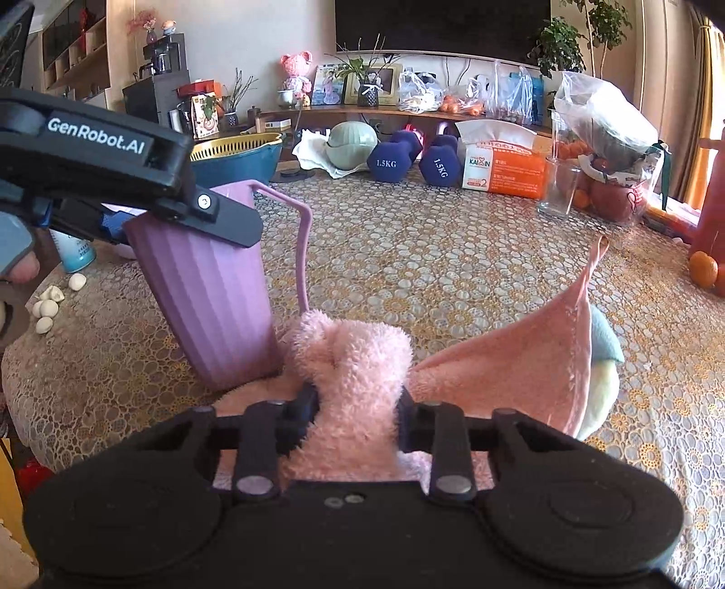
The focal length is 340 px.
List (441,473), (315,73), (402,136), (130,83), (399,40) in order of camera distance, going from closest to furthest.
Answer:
(441,473)
(402,136)
(399,40)
(315,73)
(130,83)

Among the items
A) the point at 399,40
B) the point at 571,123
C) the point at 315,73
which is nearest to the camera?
the point at 571,123

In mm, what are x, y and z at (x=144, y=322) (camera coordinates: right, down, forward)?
(-181, 11, 248)

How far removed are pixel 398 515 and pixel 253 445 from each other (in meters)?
0.036

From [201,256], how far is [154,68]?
2782 millimetres

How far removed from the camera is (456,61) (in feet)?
4.776

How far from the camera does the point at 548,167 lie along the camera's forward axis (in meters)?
0.380

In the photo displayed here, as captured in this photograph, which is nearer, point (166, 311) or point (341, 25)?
point (166, 311)

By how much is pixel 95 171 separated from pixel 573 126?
569 mm

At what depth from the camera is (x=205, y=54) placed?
1769 millimetres

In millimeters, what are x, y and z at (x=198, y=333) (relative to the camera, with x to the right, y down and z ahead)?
(-84, 13, 166)

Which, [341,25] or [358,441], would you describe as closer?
[358,441]

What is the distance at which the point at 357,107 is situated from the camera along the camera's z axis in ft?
5.310

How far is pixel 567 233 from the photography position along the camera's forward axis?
1.207 feet

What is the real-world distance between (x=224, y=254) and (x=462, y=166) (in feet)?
1.377

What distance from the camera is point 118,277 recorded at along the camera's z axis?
30.7cm

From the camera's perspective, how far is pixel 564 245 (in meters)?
0.343

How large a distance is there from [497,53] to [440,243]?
172.6 cm

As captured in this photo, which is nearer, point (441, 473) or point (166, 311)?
point (441, 473)

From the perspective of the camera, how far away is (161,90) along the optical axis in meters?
1.731

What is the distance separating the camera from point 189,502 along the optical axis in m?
0.047

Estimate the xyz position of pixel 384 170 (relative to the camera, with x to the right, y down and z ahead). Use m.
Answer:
(0.041, -0.208, 0.476)

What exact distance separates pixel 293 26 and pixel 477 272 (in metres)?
2.208
